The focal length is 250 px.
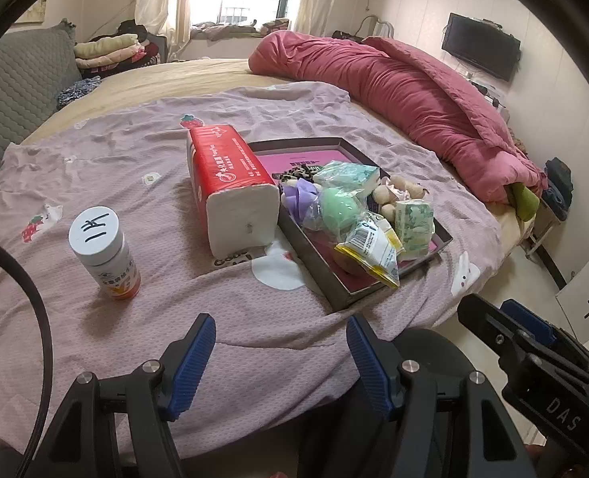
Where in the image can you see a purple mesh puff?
(301, 197)

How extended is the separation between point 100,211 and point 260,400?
0.726ft

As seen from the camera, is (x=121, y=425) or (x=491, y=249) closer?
(x=121, y=425)

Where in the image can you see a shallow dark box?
[443,241]

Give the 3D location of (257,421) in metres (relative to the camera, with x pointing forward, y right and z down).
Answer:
(0.180, -0.033, 0.169)

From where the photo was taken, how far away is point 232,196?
222mm

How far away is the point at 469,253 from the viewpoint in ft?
1.195

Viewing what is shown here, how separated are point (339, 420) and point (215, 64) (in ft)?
5.559

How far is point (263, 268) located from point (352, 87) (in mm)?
932

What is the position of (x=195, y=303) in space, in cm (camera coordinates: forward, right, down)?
(22.2, -9.8, 6.4)

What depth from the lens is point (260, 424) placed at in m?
0.180

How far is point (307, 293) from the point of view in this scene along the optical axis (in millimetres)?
257

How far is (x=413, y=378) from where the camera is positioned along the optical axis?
0.217ft

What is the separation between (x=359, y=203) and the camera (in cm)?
26.6

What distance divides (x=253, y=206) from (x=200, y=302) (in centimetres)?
11.0

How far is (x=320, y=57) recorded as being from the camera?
2.944 ft

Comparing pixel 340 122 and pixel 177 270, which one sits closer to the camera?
pixel 177 270

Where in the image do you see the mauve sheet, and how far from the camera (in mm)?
[134,156], 379 mm

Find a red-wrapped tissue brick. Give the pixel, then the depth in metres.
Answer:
(230, 184), 0.222 metres

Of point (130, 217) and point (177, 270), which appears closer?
point (177, 270)

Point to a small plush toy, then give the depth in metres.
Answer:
(395,188), 0.317 metres

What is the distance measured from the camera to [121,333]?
0.182 metres

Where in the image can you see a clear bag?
[339,211]
